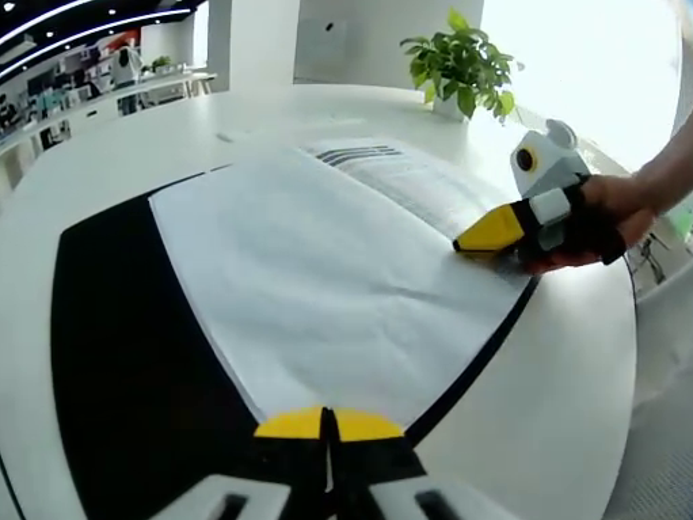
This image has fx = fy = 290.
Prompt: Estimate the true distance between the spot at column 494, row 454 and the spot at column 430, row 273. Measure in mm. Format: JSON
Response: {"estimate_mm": 125}

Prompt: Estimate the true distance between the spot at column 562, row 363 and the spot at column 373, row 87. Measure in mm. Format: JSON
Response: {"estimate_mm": 1376}

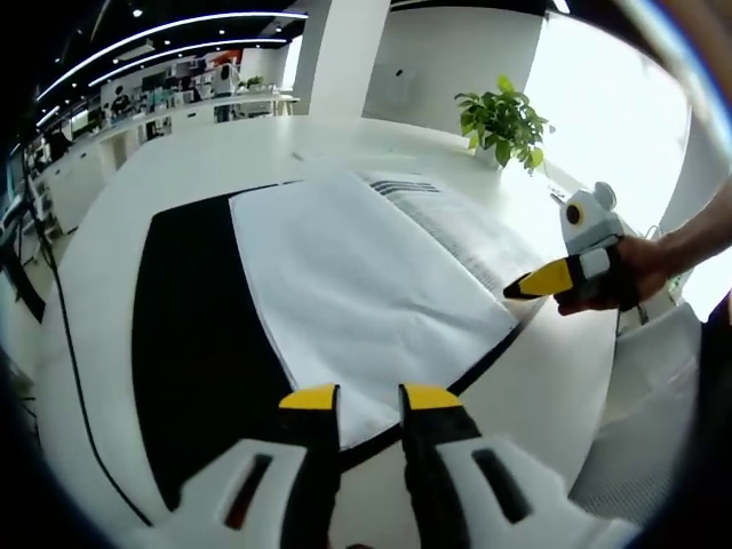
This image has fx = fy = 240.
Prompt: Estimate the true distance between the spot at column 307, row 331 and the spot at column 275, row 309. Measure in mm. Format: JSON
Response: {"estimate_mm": 30}

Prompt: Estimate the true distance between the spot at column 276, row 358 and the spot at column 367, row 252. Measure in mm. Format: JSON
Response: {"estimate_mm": 126}

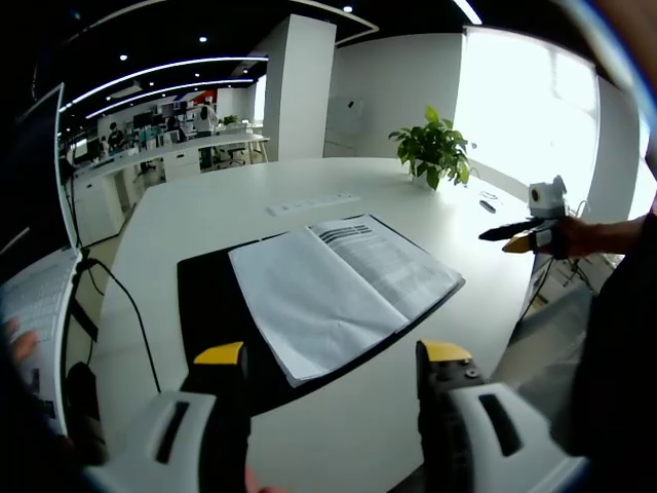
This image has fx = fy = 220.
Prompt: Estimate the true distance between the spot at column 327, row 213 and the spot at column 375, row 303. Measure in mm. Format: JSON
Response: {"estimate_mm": 326}

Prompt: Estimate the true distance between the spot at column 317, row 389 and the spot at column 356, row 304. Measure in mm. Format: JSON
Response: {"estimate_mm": 142}

